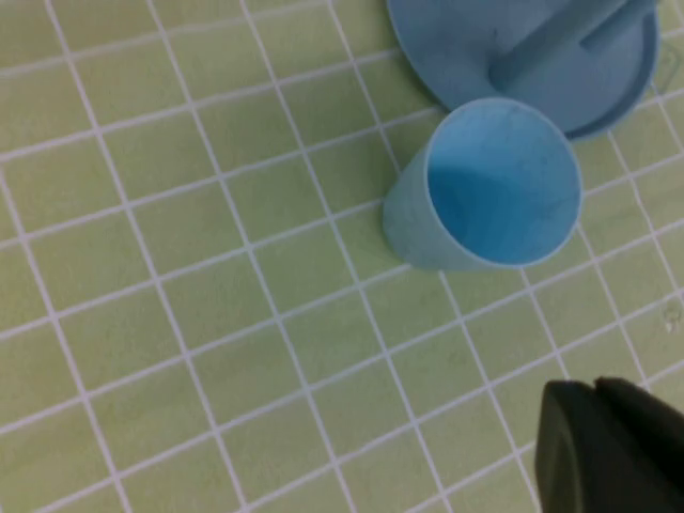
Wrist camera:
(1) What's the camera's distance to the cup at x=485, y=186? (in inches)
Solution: 14.0 inches
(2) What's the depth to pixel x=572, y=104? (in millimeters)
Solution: 402 millimeters
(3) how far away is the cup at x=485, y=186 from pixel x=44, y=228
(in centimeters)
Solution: 22.7 centimeters
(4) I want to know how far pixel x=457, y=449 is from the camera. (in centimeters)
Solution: 35.2 centimeters
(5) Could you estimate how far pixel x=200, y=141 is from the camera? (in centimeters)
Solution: 34.9 centimeters
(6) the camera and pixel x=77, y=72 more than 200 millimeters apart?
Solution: yes
